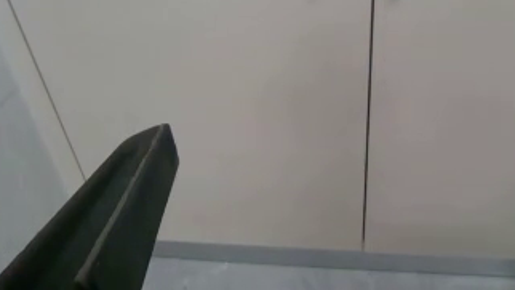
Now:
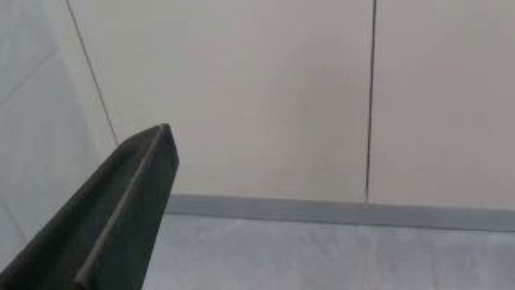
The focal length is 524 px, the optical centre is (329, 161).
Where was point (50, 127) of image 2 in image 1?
[8, 179]
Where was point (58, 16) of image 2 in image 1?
[15, 57]
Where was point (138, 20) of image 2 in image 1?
[105, 61]
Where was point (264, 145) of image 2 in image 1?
[250, 192]
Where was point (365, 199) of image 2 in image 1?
[362, 247]
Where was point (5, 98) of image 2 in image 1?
out of view
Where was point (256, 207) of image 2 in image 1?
[244, 251]
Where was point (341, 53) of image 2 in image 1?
[334, 97]
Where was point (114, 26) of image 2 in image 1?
[78, 67]
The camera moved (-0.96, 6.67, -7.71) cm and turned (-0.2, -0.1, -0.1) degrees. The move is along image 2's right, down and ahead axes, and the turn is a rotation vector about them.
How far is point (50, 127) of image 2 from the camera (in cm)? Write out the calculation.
In image 1: (8, 179)
Lens distortion: small
Corrected for the turn = (8, 179) rotated by (0.2, 0.1, 0.1) degrees = (9, 177)
Disparity in y = 177 - 127 = 50 px
Pixels from centre = 177 - 161 = 16 px
Depth = (focal length * move down - pixels from centre * move ahead) / disparity = (524 * 6.67 - 16 * (-7.71)) / 50 = (3495.08 - (-123.36)) / 50 = 3618.44 / 50 = 72.4 cm
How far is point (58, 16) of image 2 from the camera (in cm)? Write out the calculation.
In image 1: (15, 57)
Lens distortion: small
Corrected for the turn = (15, 57) rotated by (0.2, 0.1, 0.1) degrees = (16, 55)
Disparity in x = 16 - 58 = -42 px
Pixels from centre = 16 - 329 = -313 px
Depth = (focal length * move right - pixels from centre * move ahead) / disparity = (524 * (-0.96) - (-313) * (-7.71)) / (-42) = (-503.04 - 2413.23) / (-42) = -2916.27 / (-42) = 69.4 cm
